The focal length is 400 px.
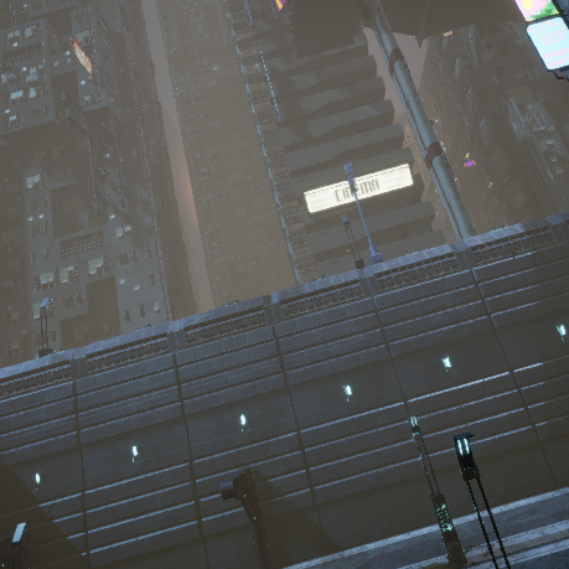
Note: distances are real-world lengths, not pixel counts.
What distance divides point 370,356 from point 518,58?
36349 millimetres

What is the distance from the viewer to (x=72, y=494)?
76.3 ft

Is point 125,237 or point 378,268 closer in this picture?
point 378,268

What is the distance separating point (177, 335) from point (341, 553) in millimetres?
14508

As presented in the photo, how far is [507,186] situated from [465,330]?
25.8 metres

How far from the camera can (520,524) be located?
1658 cm

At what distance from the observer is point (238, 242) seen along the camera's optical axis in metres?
71.4

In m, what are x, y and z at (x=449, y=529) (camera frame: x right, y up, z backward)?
(6.59, -9.71, -15.49)

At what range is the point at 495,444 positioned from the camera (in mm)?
19813

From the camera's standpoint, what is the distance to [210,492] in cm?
2164

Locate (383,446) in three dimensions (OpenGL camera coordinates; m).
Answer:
(5.33, -8.57, -20.87)

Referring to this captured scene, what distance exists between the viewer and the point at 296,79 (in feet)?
136

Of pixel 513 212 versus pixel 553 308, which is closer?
pixel 553 308

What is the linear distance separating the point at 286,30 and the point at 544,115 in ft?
95.5

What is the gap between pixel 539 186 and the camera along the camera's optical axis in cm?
3522

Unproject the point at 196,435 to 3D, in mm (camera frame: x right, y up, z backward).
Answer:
(-4714, -8297, -22712)

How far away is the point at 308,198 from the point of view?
37.1 metres

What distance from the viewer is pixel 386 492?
2036 centimetres

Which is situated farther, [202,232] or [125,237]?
[202,232]

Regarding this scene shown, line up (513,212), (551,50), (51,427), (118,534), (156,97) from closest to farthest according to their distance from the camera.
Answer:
1. (551,50)
2. (118,534)
3. (51,427)
4. (513,212)
5. (156,97)

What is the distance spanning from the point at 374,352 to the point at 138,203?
32416 mm

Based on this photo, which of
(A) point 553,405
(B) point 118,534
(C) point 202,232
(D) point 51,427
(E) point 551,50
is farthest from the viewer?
(C) point 202,232

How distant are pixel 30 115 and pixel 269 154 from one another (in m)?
25.9
